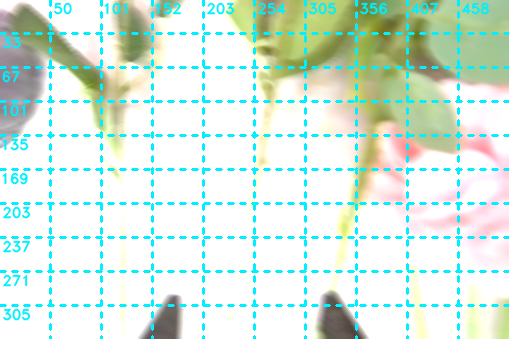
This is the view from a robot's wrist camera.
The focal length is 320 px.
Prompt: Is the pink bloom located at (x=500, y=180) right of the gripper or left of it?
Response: Right.

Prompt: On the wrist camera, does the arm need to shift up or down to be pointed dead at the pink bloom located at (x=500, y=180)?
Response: Up.

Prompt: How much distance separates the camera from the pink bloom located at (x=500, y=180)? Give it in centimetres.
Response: 10.0 centimetres.

